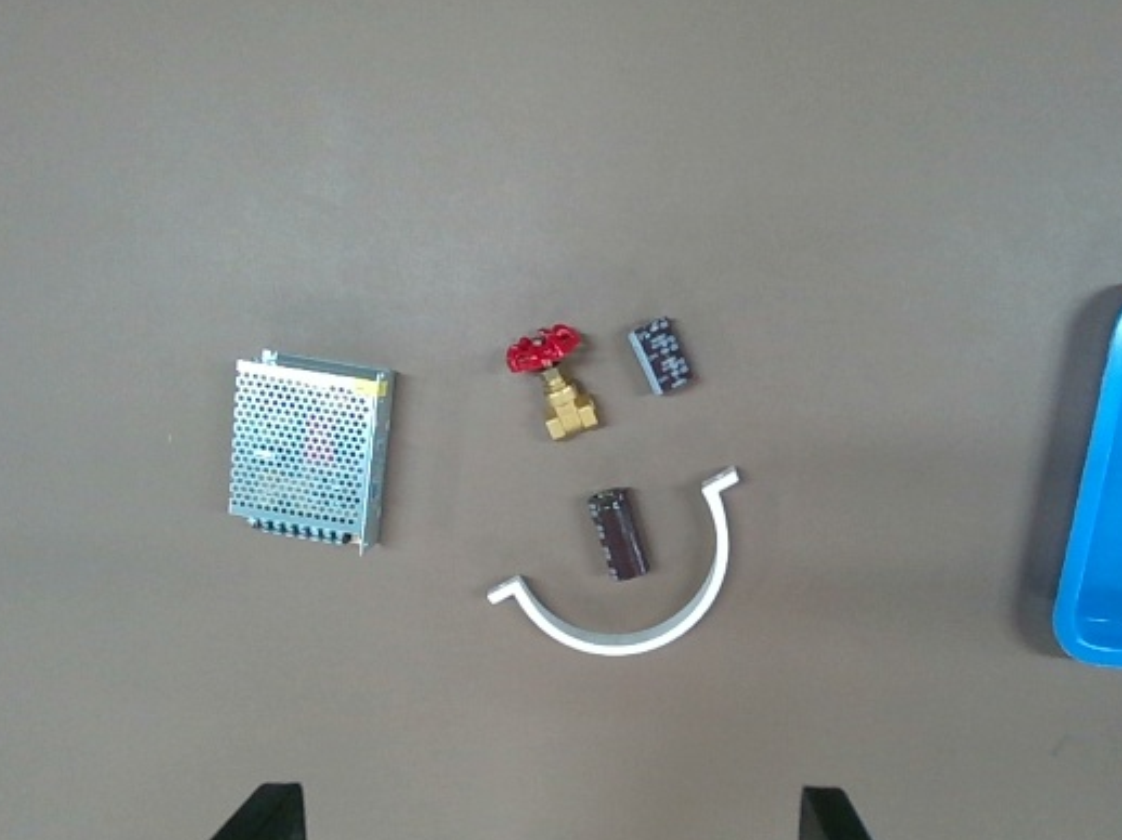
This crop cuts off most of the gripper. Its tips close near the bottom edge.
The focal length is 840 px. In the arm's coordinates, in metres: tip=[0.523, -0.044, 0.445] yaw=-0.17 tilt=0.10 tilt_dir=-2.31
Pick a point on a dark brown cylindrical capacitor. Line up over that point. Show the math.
Dark brown cylindrical capacitor: at (609, 507)
Where the gripper would land: (622, 499)
Error right in the image ≈ -0.009 m
Error up in the image ≈ -0.005 m
Image right, in the arm's axes = (cos(yaw), sin(yaw)) = (cos(-0.17), sin(-0.17)) = (0.986, -0.169)
Image up, in the arm's axes = (-sin(yaw), cos(yaw)) = (0.169, 0.986)
Move = error right * image right + error up * image up = -0.009 * (0.986, -0.169) + (-0.005) * (0.169, 0.986) = (-0.010, -0.003) m
Target = tip + move = (0.523, -0.044) + (-0.010, -0.003) = (0.513, -0.047) m
Length of the move = sqrt((-0.010)^2 + (-0.003)^2) = 0.010 m
Lined up to begin with (within 0.02 m)? 0.010 < 0.02, so yes
